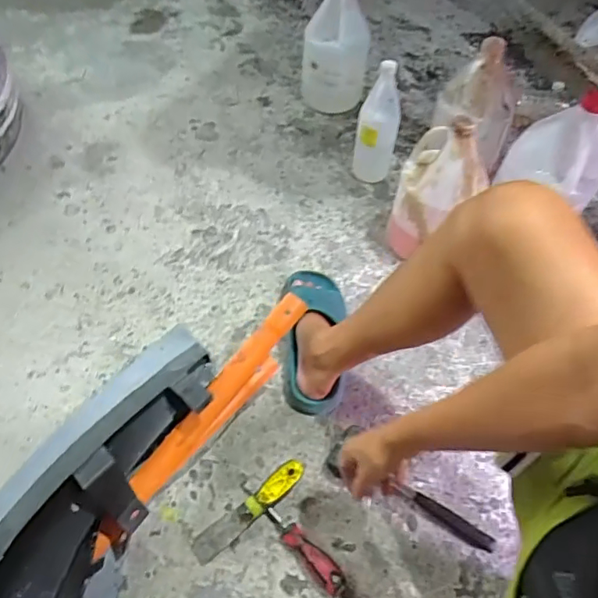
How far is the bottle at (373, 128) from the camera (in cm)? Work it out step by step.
Endpoints: (391, 59), (366, 182)
Physical size ≈ 26.2 cm
Apparent size = sqrt((391 - 366)^2 + (182 - 59)^2) = 126 px
Focal length ≈ 510 px
Distance from the camera = focal length * physical size / apparent size = 510 * 26.2 / 126 = 106.0 cm
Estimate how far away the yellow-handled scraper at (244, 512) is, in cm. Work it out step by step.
Endpoints: (196, 556), (303, 465)
Physical size ≈ 20.3 cm
Apparent size = sqrt((303 - 196)^2 + (556 - 465)^2) = 140 px
Distance from the camera = focal length * physical size / apparent size = 510 * 20.3 / 140 = 74.0 cm
